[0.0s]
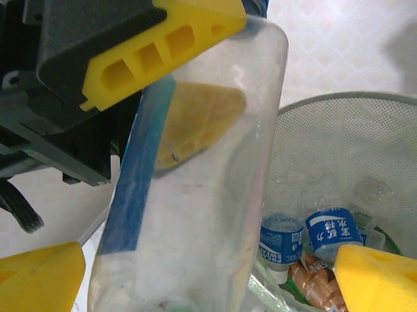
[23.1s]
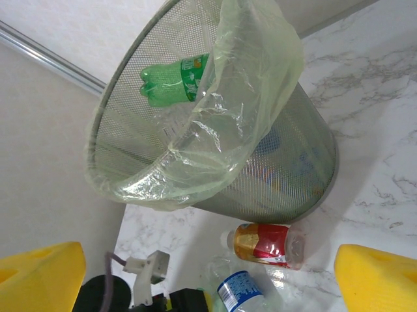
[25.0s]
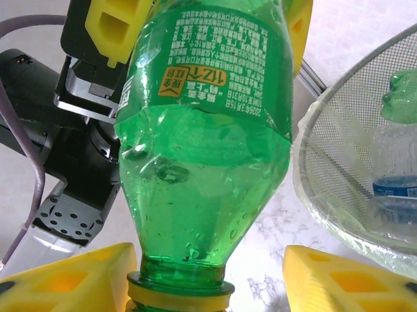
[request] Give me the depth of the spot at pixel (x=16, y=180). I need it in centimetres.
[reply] Roughly 45.3cm.
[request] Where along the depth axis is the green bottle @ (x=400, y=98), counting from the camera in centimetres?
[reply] Roughly 28.2cm.
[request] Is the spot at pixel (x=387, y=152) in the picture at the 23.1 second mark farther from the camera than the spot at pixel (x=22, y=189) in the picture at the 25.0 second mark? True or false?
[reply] False.
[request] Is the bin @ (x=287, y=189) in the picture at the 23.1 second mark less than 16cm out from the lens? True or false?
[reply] False.
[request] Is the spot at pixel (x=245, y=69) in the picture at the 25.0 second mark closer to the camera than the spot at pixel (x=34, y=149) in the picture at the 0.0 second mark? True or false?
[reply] True.
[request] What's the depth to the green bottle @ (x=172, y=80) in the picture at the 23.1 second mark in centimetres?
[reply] Roughly 34.9cm.
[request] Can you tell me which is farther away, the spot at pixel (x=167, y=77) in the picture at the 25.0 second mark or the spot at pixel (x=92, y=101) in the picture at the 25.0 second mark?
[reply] The spot at pixel (x=92, y=101) in the picture at the 25.0 second mark.
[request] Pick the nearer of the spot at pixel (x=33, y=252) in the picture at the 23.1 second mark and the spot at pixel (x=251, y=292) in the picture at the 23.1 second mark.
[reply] The spot at pixel (x=33, y=252) in the picture at the 23.1 second mark.
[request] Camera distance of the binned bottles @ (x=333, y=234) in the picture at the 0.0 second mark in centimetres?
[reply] Roughly 32.0cm.
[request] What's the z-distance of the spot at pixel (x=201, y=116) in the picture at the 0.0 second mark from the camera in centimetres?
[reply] Roughly 8.7cm.
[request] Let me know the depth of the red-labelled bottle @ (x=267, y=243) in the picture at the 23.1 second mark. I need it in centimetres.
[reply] Roughly 35.3cm.
